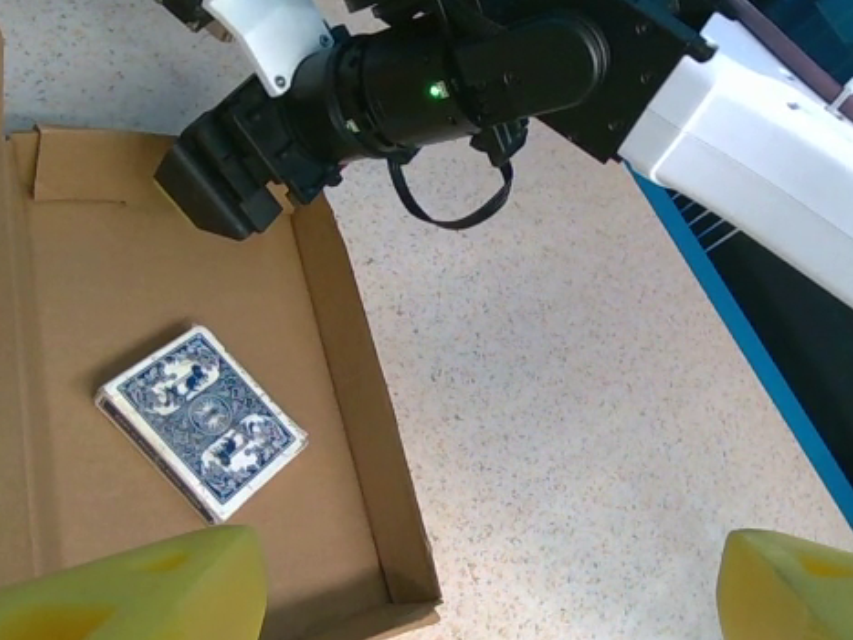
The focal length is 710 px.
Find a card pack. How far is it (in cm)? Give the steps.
Position in the image: (201, 419)
Endpoints: (145, 359), (264, 486)
Span in pixels = √((264 − 145)² + (486 − 359)²) = 174 px
Physical span ≈ 9.0 cm
Distance = focal length × physical span ÷ span in pixels = 710 × 9.0 ÷ 174 = 36.7 cm
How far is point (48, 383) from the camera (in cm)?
35.5
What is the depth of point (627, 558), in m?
0.521
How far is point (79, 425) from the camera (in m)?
0.354
